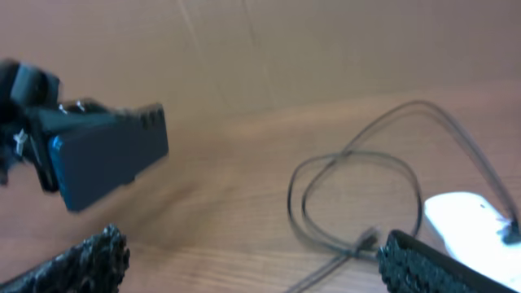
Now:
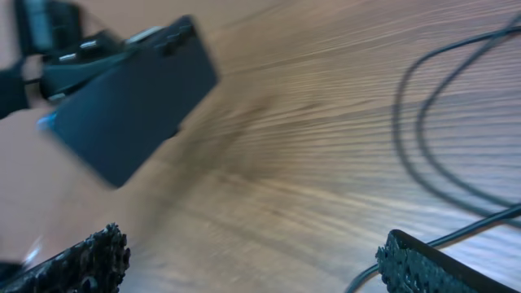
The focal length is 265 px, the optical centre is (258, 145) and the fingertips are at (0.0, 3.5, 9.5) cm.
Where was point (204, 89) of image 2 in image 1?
[156, 156]
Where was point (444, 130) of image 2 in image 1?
[319, 205]
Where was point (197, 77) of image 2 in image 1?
[155, 147]
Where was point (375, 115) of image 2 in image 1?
[275, 197]
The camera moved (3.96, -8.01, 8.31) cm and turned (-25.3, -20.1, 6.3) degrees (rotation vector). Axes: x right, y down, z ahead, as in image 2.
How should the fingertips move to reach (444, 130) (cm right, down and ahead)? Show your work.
Same point in image 1: (319, 205)
Lens distortion: small
Without the rotation = (319, 205) rotated by (25.3, 20.1, -6.3) degrees = (433, 71)
Shift in y = 71 - 130 = -59 px
Pixels from centre = 71 - 145 = -74 px
Depth = (focal length × move down - pixels from centre × move ahead) / shift = (265 × (-8.01) - (-74) × 8.31) / (-59) = (-2122.65 - (-614.94)) / (-59) = -1507.71 / (-59) = 25.6 cm
Right of the camera ≈ 18.2 cm
Down from the camera ≈ -1.4 cm
Offset = (right, down, depth) - fingertips = (18.2, -1.4, 25.6) - (0.0, 3.5, 9.5) = (18.2, -4.9, 16.1) cm
Between the fingers? no
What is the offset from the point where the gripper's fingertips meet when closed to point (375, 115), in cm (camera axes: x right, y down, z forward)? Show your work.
Same point in image 1: (275, 197)
Lens distortion: small
Without the rotation = (275, 197) rotated by (25.3, 20.1, -6.3) degrees = (377, 68)
Shift in y = 68 - 115 = -47 px
Pixels from centre = 68 - 145 = -77 px
Depth = (focal length × move down - pixels from centre × move ahead) / shift = (265 × (-8.01) - (-77) × 8.31) / (-47) = (-2122.65 - (-639.87)) / (-47) = -1482.78 / (-47) = 31.5 cm
Right of the camera ≈ 14.1 cm
Down from the camera ≈ -3.5 cm
Offset = (right, down, depth) - fingertips = (14.1, -3.5, 31.5) - (0.0, 3.5, 9.5) = (14.1, -7.0, 22.0) cm
Between the fingers? no
